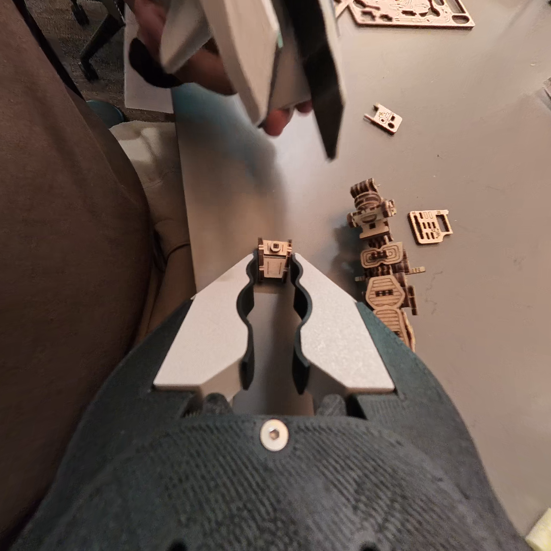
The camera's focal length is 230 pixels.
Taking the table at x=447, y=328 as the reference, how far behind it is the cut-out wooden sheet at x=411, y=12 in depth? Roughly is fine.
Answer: 10cm
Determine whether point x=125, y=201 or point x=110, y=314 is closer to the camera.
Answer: point x=110, y=314
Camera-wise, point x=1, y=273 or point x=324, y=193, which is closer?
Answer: point x=1, y=273
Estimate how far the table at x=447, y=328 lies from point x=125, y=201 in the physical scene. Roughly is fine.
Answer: 25cm
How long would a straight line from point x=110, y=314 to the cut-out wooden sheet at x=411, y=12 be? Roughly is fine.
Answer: 43cm
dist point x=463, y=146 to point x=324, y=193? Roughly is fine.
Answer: 16cm
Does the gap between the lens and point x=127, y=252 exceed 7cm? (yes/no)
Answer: yes
